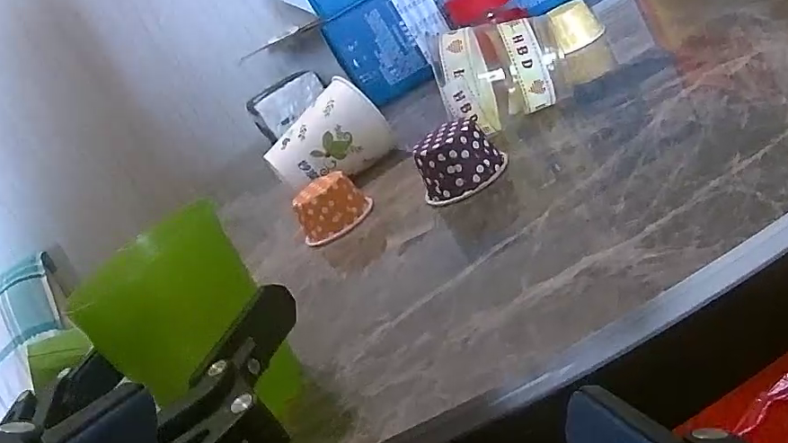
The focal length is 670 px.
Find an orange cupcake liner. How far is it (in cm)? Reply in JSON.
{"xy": [332, 209], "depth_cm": 38.5}
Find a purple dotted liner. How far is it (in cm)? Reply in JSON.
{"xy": [458, 164], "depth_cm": 32.6}
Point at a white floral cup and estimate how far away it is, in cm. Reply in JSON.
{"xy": [326, 146], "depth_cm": 44.1}
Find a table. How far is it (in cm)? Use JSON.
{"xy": [775, 101], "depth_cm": 23.0}
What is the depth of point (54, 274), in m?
0.915
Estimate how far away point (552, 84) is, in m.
0.350
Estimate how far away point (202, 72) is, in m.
0.877
